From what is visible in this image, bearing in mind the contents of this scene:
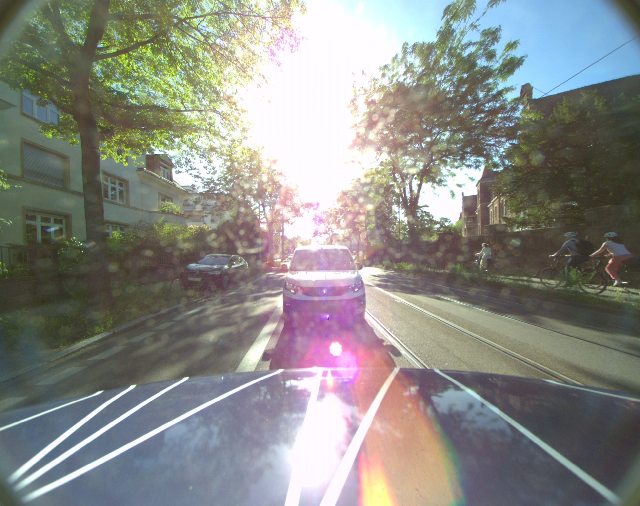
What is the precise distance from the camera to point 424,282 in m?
12.3

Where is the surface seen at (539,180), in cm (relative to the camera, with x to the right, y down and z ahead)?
(1396, -475, 1435)

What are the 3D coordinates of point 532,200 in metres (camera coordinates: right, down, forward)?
(13.33, -3.46, 14.19)

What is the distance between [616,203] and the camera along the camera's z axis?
11.1m

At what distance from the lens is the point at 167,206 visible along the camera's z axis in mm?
19114

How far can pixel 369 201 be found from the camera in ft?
80.3

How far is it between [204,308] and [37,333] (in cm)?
350

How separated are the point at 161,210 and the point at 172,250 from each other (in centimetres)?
780

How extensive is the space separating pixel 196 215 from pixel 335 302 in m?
42.8

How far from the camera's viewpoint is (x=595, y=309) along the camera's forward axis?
5696 mm

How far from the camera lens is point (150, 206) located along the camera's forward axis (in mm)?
18557

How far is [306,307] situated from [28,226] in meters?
15.4

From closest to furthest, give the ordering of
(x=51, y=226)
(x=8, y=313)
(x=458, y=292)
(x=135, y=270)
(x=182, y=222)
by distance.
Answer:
(x=8, y=313) < (x=458, y=292) < (x=135, y=270) < (x=51, y=226) < (x=182, y=222)

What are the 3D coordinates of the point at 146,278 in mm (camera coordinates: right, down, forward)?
(-8706, 1131, 11180)

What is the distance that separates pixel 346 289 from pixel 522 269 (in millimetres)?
11522

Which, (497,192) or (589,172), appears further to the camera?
(497,192)

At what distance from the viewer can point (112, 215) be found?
15084 mm

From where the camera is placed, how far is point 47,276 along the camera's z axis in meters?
7.03

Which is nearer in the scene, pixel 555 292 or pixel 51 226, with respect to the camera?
pixel 555 292

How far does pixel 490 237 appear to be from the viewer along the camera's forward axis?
1285 centimetres

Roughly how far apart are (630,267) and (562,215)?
14351 millimetres

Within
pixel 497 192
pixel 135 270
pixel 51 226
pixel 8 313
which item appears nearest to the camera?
pixel 8 313
